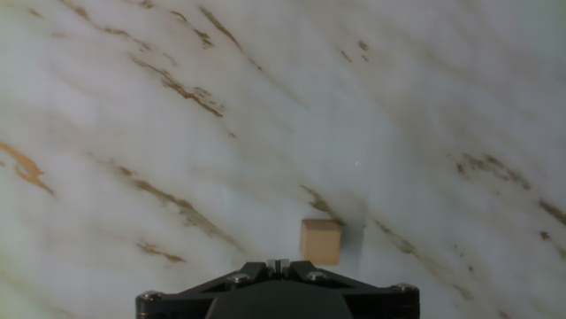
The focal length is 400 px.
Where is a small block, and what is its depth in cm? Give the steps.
Location: (321, 231)
Opposite edges: (301, 241), (340, 243)
Apparent span = √((340 − 301)² + (243 − 241)²) = 39 px
Actual span ≈ 3.3 cm
Depth = focal length × actual span / apparent span = 400 × 3.3 / 39 = 33.8 cm
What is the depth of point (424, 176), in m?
0.37
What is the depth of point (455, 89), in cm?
36.0
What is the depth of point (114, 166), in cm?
34.8
